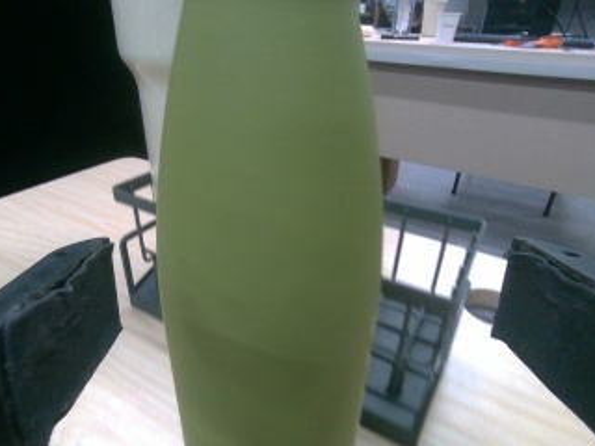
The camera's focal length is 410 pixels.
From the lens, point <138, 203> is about 10 inches away.
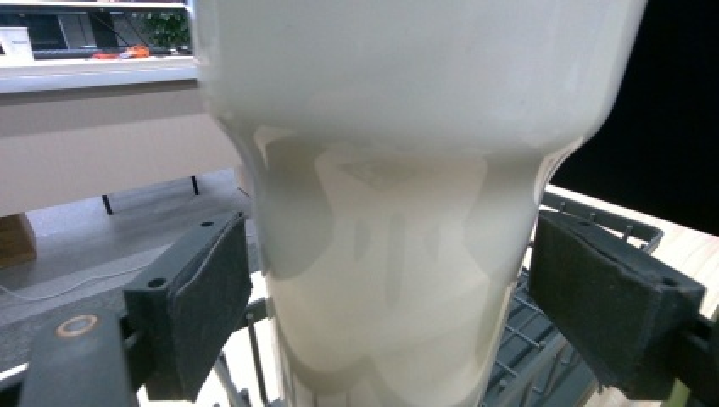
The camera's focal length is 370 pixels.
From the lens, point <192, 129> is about 52 inches away.
